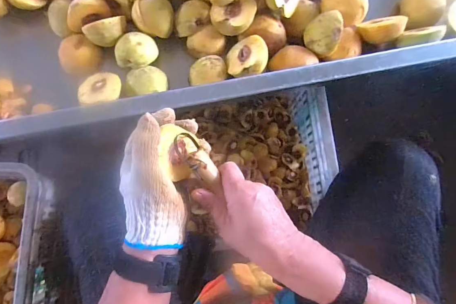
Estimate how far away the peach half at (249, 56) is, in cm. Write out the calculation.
Edge pixels: (226, 56), (268, 56)
Physical size ≈ 5.9 cm
Size in the image = 268 - 226 = 42 px
Focal length ≈ 300 px
Distance from the camera = focal length · physical size / size in the image = 300 · 5.9 / 42 = 42.1 cm
